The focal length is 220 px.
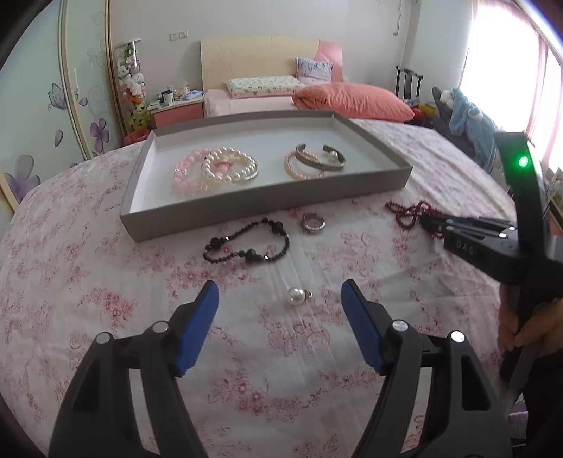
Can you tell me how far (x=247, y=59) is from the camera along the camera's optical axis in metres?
1.545

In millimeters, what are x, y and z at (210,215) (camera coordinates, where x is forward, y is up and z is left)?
(180, 13, 61)

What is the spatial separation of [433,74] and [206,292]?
3.113 meters

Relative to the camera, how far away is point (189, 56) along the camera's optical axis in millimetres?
1370

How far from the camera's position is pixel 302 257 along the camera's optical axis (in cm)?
17.3

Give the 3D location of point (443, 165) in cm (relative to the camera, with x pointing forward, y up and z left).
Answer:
(33.2, 13.1, -32.8)

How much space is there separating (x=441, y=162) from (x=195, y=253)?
46.7 centimetres

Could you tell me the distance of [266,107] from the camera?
1301mm

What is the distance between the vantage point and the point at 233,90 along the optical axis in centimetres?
143.7

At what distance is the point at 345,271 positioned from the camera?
0.166 meters

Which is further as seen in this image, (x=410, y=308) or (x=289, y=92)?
(x=289, y=92)

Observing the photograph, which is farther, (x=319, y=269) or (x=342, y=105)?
(x=342, y=105)

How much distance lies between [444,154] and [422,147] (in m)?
0.077

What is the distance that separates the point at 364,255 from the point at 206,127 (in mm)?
295

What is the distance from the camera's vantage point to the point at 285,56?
1620mm

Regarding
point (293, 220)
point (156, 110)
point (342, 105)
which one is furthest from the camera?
point (156, 110)

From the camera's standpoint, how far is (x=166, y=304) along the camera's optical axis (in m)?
0.136

